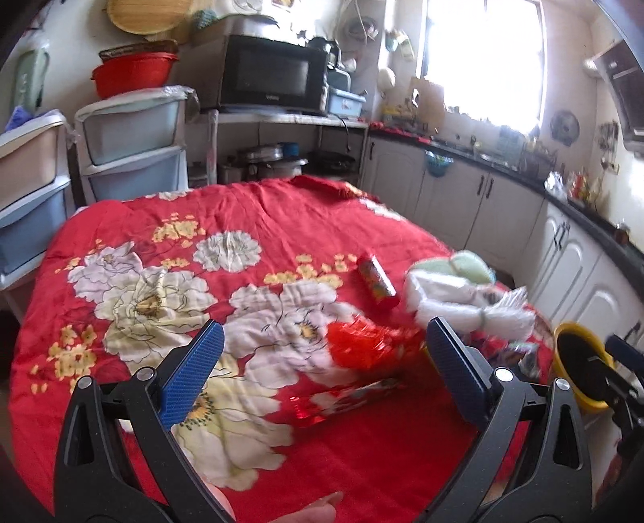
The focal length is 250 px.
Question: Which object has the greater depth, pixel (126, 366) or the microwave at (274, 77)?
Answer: The microwave at (274, 77).

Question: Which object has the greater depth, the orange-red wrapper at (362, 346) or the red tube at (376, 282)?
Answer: The red tube.

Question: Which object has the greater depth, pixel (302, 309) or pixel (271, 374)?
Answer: Pixel (302, 309).

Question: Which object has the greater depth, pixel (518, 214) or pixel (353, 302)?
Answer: Pixel (518, 214).

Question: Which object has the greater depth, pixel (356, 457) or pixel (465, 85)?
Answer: Pixel (465, 85).

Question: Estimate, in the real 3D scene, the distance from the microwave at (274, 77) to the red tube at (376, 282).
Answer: Approximately 0.761 m.

